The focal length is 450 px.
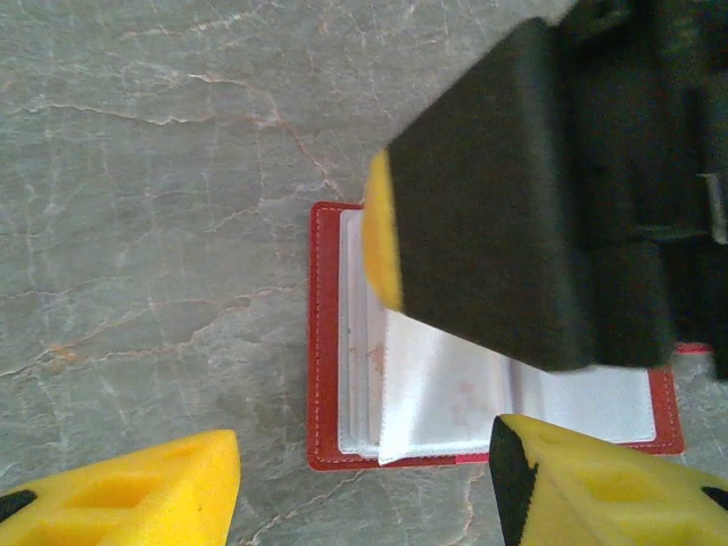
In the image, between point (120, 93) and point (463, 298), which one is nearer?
point (463, 298)

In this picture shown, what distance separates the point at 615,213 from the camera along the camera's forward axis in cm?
7.0

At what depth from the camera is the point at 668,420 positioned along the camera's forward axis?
7.58 inches

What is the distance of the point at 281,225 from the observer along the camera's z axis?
0.186 m

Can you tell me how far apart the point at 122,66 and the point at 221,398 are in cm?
14.5

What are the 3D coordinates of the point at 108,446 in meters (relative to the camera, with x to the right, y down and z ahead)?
(-0.090, 0.062, 0.159)

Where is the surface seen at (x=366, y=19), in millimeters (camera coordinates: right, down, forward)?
(4, -122, 213)

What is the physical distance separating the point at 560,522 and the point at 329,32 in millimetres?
212

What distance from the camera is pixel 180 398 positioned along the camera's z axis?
6.54 inches

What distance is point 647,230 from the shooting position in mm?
67

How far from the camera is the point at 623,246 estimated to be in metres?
0.069

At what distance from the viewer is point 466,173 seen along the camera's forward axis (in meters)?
0.081

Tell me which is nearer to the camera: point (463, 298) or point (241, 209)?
point (463, 298)

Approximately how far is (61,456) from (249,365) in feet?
0.233

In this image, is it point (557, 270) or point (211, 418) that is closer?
point (557, 270)

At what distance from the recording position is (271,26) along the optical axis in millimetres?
204

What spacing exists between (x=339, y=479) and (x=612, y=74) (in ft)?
0.510
